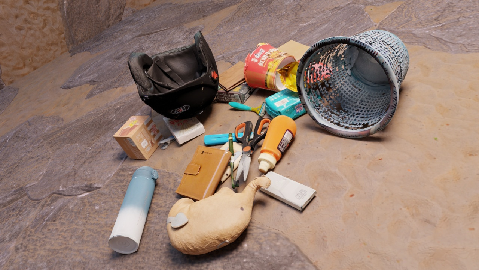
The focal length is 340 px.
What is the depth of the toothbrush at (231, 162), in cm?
81.6
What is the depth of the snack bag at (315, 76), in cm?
92.4
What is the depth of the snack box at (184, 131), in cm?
103.8
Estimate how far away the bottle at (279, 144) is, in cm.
79.4
